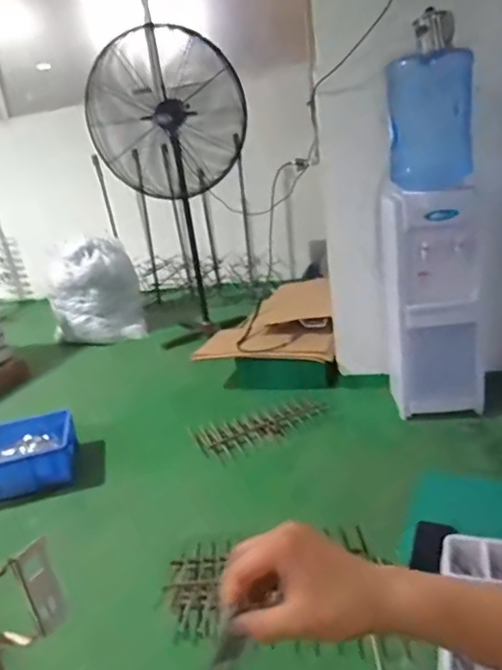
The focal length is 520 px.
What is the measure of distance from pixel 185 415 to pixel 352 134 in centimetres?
115.6

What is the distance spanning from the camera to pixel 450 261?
1.55m

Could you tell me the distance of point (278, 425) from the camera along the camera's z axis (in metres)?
1.85

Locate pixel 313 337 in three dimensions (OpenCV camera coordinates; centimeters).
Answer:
(24.2, 1.1, 204.2)

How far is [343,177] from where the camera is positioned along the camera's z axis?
1726mm

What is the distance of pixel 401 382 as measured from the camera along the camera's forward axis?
173.2cm

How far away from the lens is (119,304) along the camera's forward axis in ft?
9.47

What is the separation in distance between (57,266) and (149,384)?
102.8 cm

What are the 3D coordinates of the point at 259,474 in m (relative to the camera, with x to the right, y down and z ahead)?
(0.027, 0.459, 1.727)

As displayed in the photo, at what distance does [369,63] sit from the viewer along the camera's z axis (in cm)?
147.8

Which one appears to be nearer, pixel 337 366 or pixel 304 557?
pixel 304 557

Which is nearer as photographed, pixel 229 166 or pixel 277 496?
pixel 277 496

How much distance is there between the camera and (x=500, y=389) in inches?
69.79

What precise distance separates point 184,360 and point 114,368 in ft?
0.93

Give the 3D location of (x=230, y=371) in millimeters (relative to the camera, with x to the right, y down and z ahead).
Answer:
(-81, 146, 2074)

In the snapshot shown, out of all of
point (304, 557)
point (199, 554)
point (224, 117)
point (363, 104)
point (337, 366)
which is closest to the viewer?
point (304, 557)

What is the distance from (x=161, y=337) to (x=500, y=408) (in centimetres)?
162.7

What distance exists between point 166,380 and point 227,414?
28.8cm

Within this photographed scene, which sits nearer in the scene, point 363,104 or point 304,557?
point 304,557

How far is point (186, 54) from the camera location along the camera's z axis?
7.112 ft

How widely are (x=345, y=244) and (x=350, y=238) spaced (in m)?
0.03

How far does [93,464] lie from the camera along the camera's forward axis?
5.777 feet

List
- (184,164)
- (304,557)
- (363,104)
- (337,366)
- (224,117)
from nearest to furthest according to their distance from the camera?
(304,557) < (363,104) < (337,366) < (224,117) < (184,164)
